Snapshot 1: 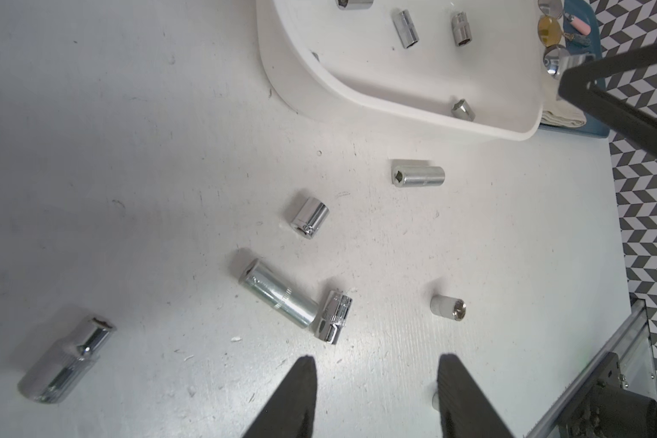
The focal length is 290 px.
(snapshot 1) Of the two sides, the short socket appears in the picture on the right.
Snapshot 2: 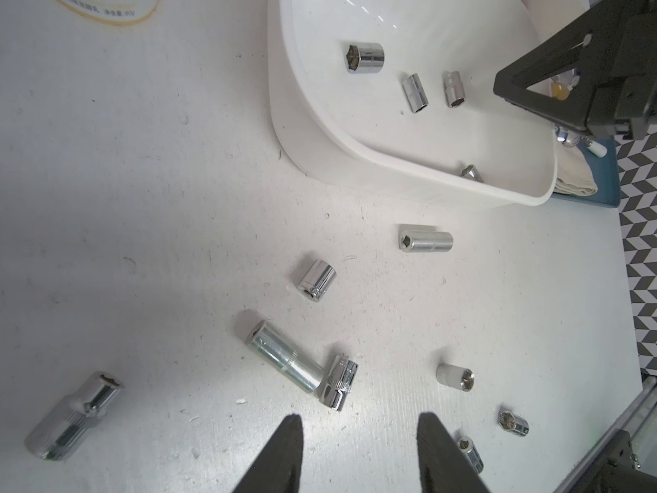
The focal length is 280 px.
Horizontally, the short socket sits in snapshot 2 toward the right.
